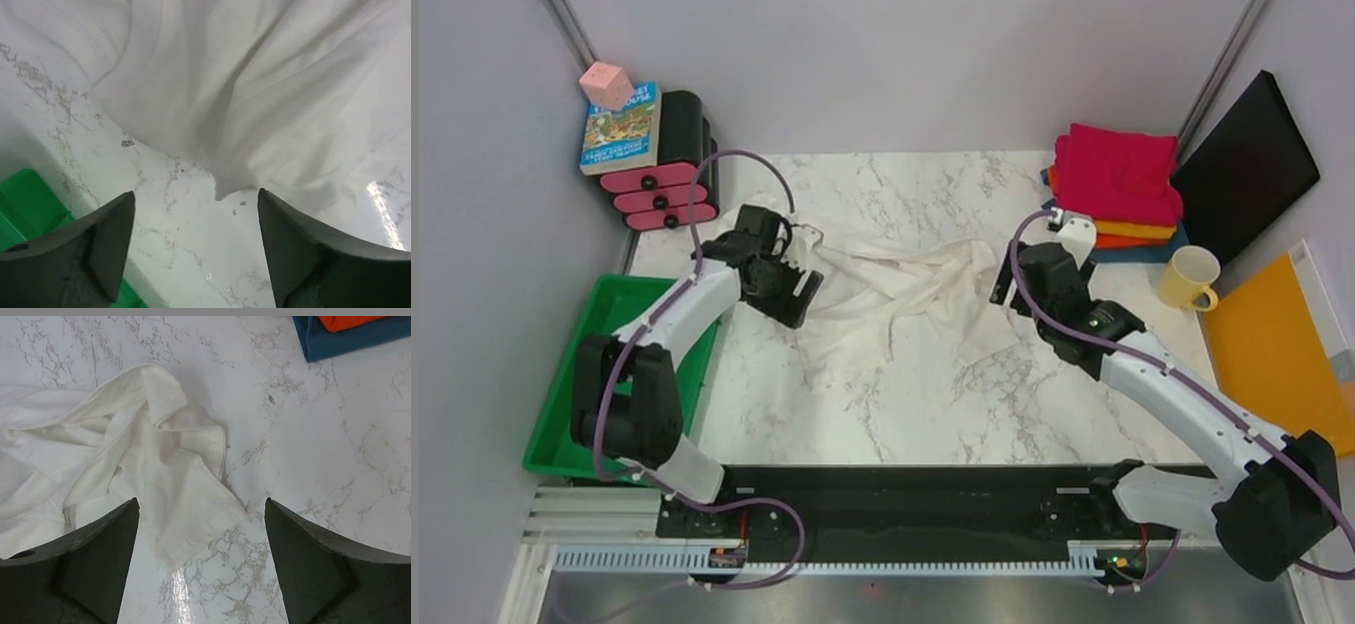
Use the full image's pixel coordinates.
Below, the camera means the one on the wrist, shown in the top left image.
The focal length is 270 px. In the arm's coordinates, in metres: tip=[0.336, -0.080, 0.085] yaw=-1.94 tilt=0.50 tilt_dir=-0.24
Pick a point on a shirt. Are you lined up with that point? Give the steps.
Shirt: pixel (249, 101)
Where the gripper would land: (202, 154)
Error right in the picture ≈ 0.033 m
Error up in the picture ≈ 0.044 m
Picture right, in the arm's axes = (cos(yaw), sin(yaw)) = (cos(-1.94), sin(-1.94)) = (-0.361, -0.933)
Picture up, in the arm's axes = (-sin(yaw), cos(yaw)) = (0.933, -0.361)
Move = error right × picture right + error up × picture up = 0.033 × (-0.361, -0.933) + 0.044 × (0.933, -0.361) = (0.029, -0.047) m
Target = tip + move = (0.336, -0.080) + (0.029, -0.047) = (0.365, -0.127) m
Length of the move = √(0.029² + (-0.047)²) = 0.055 m
Lined up (within 0.02 m)? 0.055 ≥ 0.02, so no
